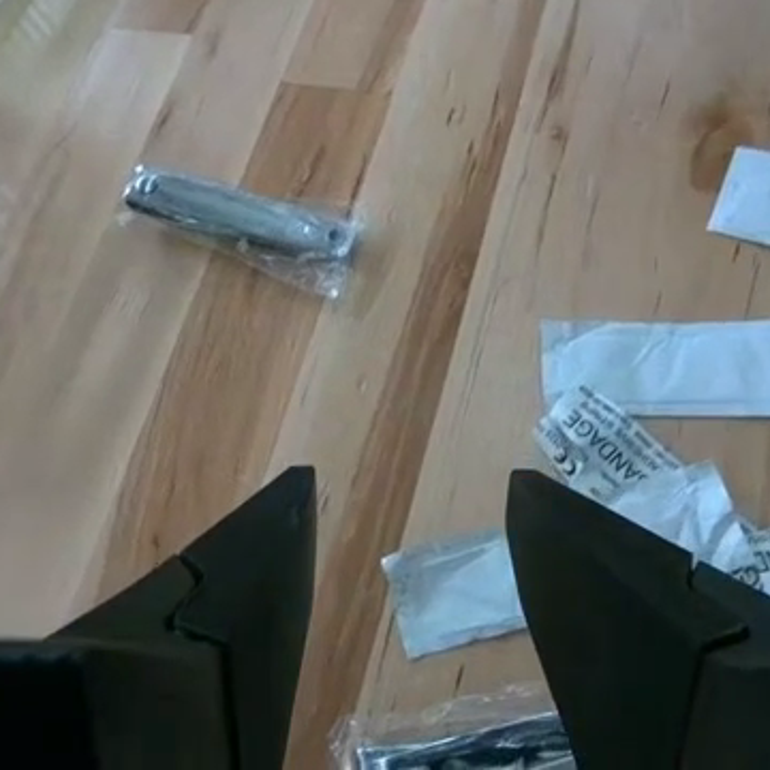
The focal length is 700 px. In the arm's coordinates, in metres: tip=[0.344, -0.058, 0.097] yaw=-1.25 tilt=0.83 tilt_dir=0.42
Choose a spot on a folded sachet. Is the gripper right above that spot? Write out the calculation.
Folded sachet: at (467, 589)
Where the gripper would land: (425, 604)
Gap right in the picture ≈ 0.011 m
Gap up in the picture ≈ 0.003 m
Picture right, in the arm's axes = (cos(yaw), sin(yaw)) = (cos(-1.25), sin(-1.25)) = (0.315, -0.949)
Picture up, in the arm's axes = (-sin(yaw), cos(yaw)) = (0.949, 0.315)
Move = gap right × picture right + gap up × picture up = 0.011 × (0.315, -0.949) + 0.003 × (0.949, 0.315) = (0.006, -0.009) m
Target = tip + move = (0.344, -0.058) + (0.006, -0.009) = (0.350, -0.067) m
Distance to move = √(0.006² + (-0.009)²) = 0.011 m
Lined up (within 0.02 m)? 0.011 < 0.02, so yes
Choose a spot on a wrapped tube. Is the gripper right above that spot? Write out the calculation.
Wrapped tube: at (247, 214)
Where the gripper would land: (425, 604)
Gap right in the picture ≈ -0.051 m
Gap up in the picture ≈ 0.119 m
Picture right, in the arm's axes = (cos(yaw), sin(yaw)) = (cos(-1.25), sin(-1.25)) = (0.315, -0.949)
Picture up, in the arm's axes = (-sin(yaw), cos(yaw)) = (0.949, 0.315)
Move = gap right × picture right + gap up × picture up = -0.051 × (0.315, -0.949) + 0.119 × (0.949, 0.315) = (0.097, 0.086) m
Target = tip + move = (0.344, -0.058) + (0.097, 0.086) = (0.441, 0.028) m
Distance to move = √(0.097² + 0.086²) = 0.130 m
Lined up (within 0.02 m)? 0.130 ≥ 0.02, so no
